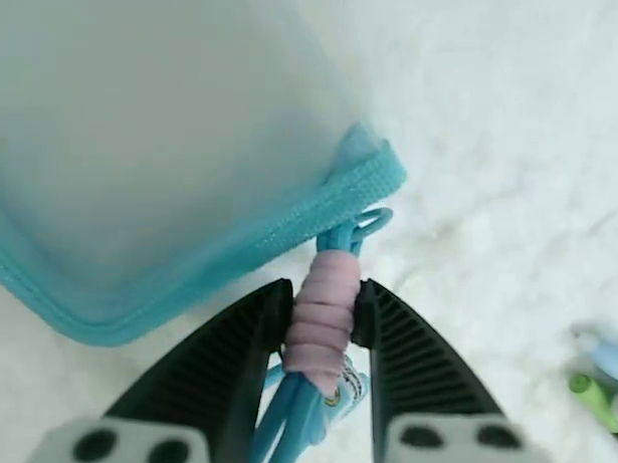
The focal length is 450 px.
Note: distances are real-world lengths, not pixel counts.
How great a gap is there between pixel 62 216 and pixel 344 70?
0.353 ft

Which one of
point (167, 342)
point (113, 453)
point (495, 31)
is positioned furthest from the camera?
point (167, 342)

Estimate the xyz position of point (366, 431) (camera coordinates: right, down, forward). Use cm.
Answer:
(2.4, 8.5, 19.1)

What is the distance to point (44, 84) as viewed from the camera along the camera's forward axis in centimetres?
14.3

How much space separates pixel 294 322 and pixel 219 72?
0.078 metres

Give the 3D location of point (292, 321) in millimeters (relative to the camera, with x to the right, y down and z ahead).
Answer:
(-4, 25, 123)

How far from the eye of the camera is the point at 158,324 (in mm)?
154

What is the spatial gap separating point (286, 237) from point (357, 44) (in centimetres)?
6.0

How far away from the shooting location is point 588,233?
152 mm

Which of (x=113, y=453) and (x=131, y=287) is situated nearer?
(x=113, y=453)

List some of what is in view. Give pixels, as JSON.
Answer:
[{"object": "blue cord", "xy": [294, 425]}]

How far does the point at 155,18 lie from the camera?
0.439 ft

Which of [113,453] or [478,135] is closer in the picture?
[113,453]

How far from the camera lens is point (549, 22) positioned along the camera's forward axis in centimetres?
12.8

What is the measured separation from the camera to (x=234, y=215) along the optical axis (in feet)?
0.514

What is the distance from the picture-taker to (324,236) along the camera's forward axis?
0.132 meters

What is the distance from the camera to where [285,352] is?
0.386ft

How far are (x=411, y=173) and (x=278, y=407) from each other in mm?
83
